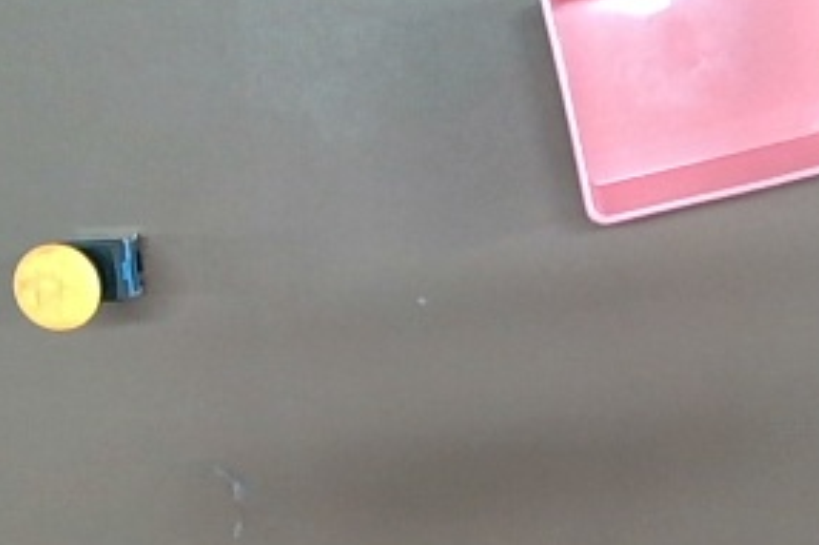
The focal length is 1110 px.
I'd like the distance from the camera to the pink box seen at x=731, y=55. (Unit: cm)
52.3 cm.
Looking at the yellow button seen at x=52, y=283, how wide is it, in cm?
3.9 cm.
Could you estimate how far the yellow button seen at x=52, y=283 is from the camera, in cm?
49.2 cm.
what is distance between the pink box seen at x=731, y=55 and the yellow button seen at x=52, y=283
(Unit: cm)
33.3 cm.
